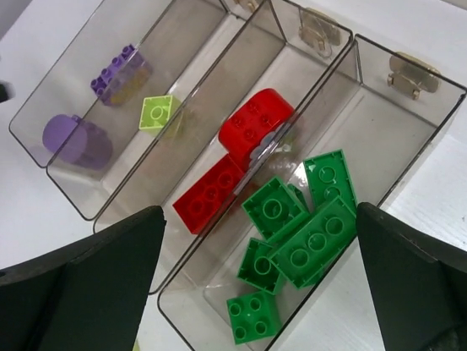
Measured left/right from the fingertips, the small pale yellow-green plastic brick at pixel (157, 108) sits 4 inches left.
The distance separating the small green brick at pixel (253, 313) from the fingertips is 5 inches.
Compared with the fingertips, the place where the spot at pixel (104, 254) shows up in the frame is lower.
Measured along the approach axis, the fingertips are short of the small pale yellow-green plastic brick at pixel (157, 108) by 6 inches.
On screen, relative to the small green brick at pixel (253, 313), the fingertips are higher.
